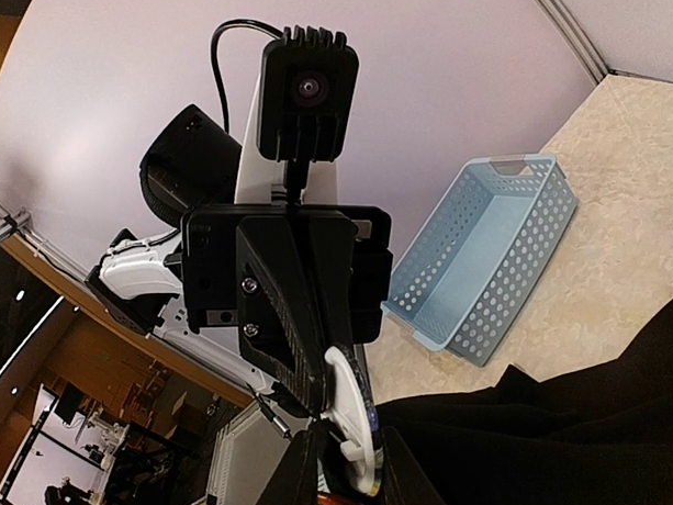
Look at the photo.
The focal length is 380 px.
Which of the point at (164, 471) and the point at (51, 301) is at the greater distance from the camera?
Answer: the point at (51, 301)
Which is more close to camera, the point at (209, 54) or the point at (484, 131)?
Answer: the point at (209, 54)
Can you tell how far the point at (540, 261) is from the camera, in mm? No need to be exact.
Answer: 433 millimetres
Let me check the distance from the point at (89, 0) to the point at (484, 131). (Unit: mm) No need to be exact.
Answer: 753 millimetres
